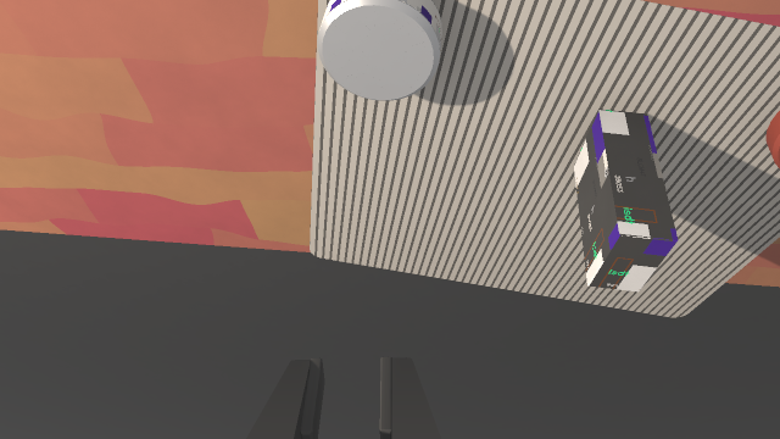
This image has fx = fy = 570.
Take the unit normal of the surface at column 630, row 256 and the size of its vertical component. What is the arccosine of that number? 0 deg
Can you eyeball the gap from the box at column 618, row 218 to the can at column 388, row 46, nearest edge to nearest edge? 137 millimetres
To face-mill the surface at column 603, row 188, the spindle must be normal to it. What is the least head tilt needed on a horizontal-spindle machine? 0 deg
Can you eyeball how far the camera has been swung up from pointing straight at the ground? 53 deg
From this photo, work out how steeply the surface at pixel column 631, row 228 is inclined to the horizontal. 89 deg
